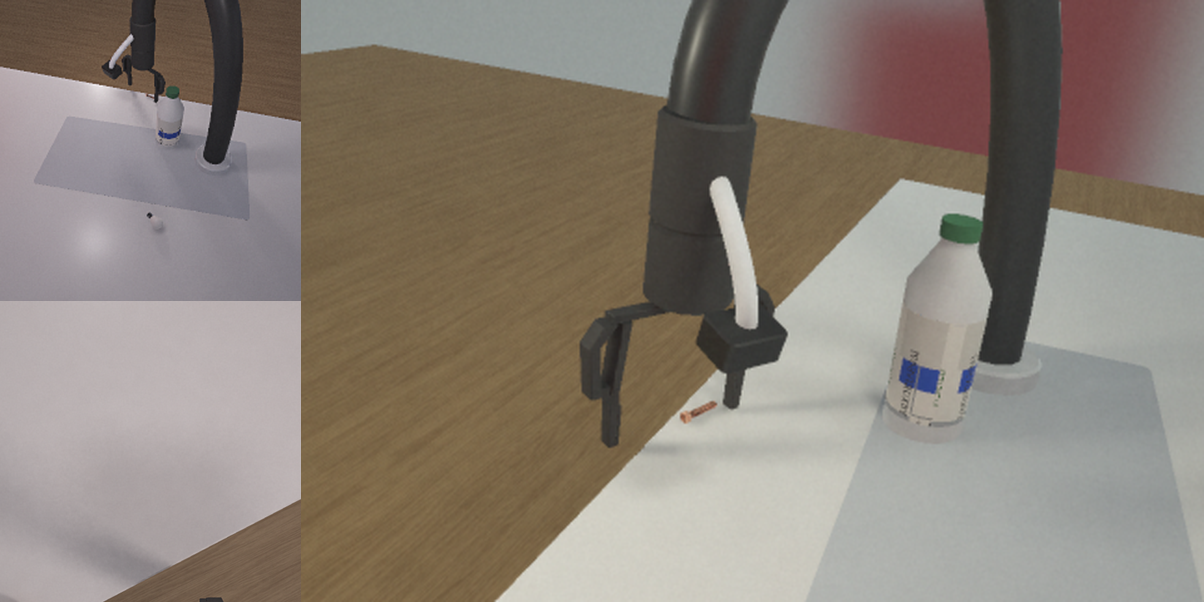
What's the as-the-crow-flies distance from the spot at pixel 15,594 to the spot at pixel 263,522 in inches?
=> 37.4 inches
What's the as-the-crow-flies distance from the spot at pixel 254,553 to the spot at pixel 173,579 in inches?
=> 9.8 inches
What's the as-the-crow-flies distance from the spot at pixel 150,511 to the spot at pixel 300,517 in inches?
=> 38.8 inches
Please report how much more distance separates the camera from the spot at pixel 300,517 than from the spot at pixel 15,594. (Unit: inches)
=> 34.2 inches
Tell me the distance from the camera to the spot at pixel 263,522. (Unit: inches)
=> 38.9 inches
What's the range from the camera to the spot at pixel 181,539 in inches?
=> 4.9 inches
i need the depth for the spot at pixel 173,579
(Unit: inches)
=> 40.0 inches
